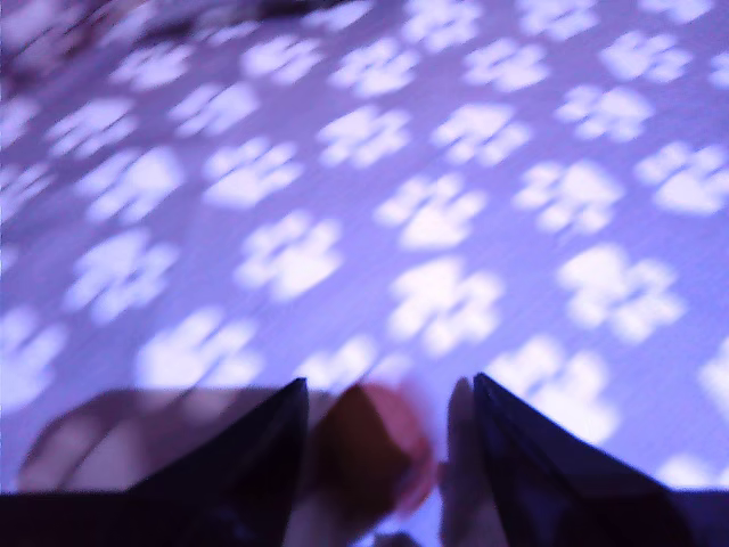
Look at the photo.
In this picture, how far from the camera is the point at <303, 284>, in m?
0.160
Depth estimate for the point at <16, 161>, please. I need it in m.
0.197
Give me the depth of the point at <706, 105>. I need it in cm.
19.7
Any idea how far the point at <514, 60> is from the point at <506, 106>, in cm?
3.0
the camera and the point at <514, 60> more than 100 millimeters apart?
yes
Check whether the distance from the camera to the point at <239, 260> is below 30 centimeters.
yes
